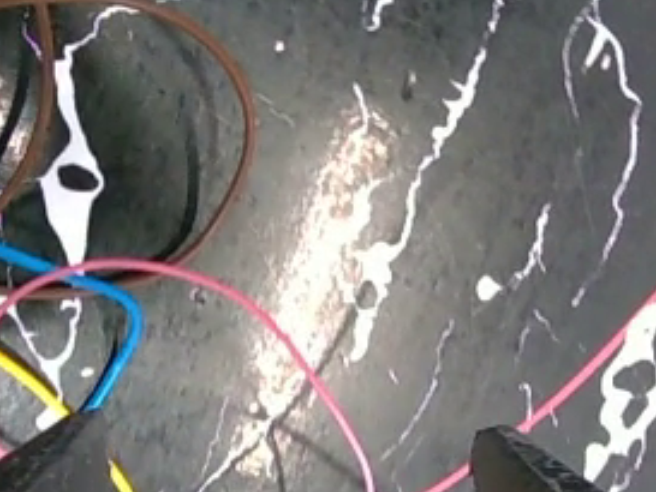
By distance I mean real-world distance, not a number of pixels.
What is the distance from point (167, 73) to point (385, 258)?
0.202 ft

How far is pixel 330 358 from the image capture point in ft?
0.658

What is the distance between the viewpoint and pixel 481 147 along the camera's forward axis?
202mm

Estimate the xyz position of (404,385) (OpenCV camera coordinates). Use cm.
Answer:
(1.7, 3.2, 21.3)

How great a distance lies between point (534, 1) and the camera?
0.646 feet

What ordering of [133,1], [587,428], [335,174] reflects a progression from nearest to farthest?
[133,1]
[335,174]
[587,428]

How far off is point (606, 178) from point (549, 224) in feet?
0.060

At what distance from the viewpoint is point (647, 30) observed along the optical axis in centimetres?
21.3

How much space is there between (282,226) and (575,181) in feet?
0.240

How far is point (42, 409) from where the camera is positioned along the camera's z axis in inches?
6.85

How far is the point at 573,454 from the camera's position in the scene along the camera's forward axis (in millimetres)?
247

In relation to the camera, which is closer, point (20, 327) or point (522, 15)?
point (20, 327)

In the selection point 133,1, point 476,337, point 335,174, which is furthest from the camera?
point 476,337

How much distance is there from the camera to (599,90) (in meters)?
0.212

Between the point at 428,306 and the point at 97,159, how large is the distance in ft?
0.268

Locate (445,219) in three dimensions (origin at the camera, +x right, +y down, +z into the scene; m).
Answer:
(0.025, -0.005, 0.204)

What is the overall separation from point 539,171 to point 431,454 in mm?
71

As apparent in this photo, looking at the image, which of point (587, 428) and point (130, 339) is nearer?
point (130, 339)

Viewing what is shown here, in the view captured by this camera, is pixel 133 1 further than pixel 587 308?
No

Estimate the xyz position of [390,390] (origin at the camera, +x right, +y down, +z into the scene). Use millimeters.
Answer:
(14, 33, 211)

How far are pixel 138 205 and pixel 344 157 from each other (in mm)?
43

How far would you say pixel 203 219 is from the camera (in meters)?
0.178

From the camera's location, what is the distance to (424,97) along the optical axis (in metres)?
0.192
